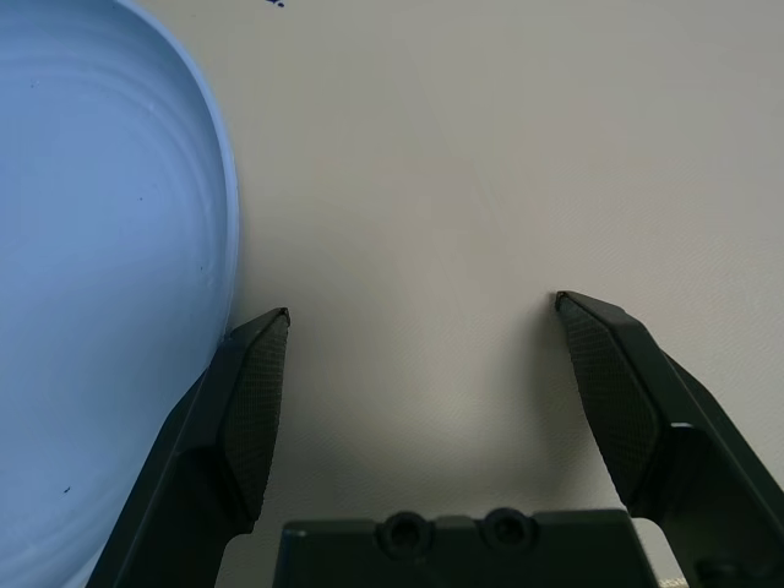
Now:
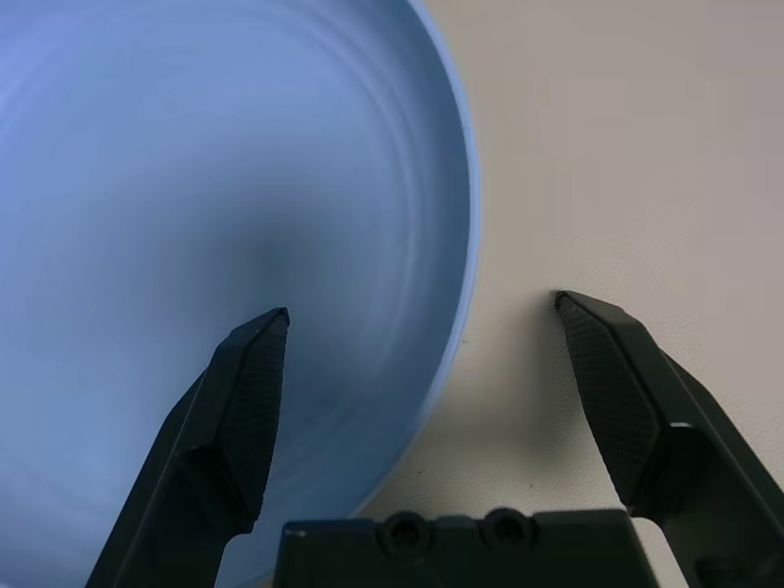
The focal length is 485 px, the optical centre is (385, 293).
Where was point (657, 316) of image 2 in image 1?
[481, 336]
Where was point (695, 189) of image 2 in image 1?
[503, 217]
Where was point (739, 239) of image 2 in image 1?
[545, 259]
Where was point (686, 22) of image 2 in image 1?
[481, 78]
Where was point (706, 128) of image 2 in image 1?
[507, 164]
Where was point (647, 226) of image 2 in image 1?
[464, 253]
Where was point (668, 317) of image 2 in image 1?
[491, 337]
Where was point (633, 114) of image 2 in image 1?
[444, 156]
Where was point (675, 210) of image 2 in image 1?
[488, 237]
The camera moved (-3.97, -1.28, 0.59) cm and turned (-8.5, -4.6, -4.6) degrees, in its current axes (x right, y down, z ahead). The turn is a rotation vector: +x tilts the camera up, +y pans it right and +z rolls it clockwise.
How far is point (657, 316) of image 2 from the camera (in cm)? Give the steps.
In image 1: (481, 336)
Lens distortion: small
With the camera's turn undone = (481, 336) rotated by (8.5, 4.6, 4.6) degrees = (521, 273)
Disparity in x = 521 - 657 = -136 px
Pixels from centre = 521 - 385 = 136 px
Depth = (focal length * move right - pixels from centre * move ahead) / disparity = (485 * (-3.97) - 136 * 0.59) / (-136) = (-1925.45 - 80.24) / (-136) = -2005.69 / (-136) = 14.7 cm
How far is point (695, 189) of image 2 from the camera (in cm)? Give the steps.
In image 1: (503, 217)
Lens distortion: small
With the camera's turn undone = (503, 217) rotated by (8.5, 4.6, 4.6) degrees = (559, 150)
Disparity in x = 559 - 695 = -136 px
Pixels from centre = 559 - 385 = 174 px
Depth = (focal length * move right - pixels from centre * move ahead) / disparity = (485 * (-3.97) - 174 * 0.59) / (-136) = (-1925.45 - 102.66) / (-136) = -2028.11 / (-136) = 14.9 cm
